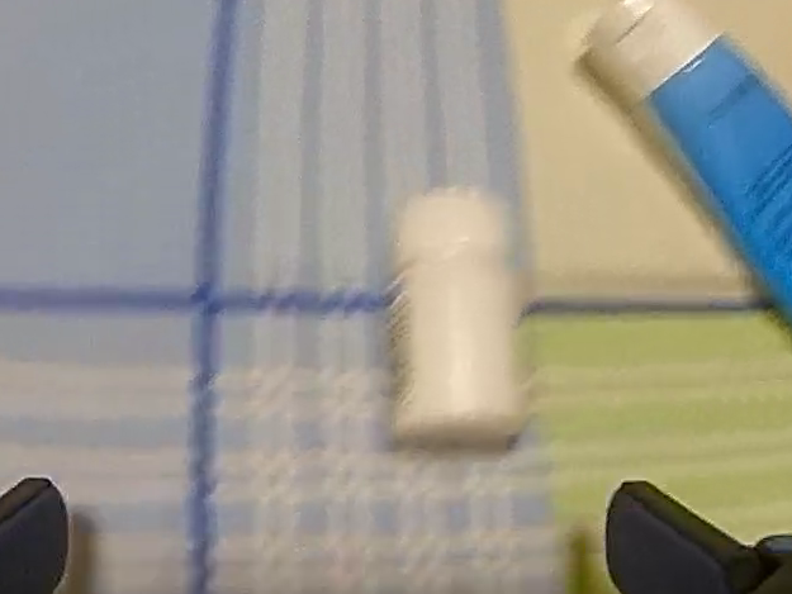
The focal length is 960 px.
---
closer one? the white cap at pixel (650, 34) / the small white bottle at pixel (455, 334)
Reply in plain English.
Looks like the small white bottle.
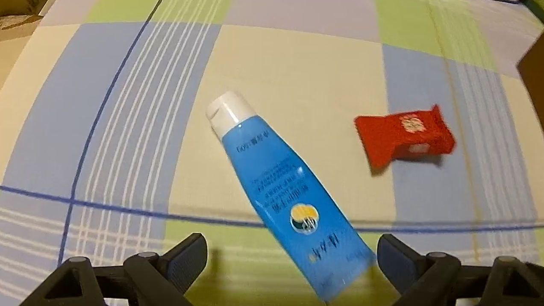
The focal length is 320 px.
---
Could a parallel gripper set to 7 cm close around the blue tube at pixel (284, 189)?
yes
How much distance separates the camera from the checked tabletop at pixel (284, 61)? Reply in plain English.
The camera is 24.7 cm from the checked tabletop at pixel (284, 61).
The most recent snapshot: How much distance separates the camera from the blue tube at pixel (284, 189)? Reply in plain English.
19.0 cm or so.
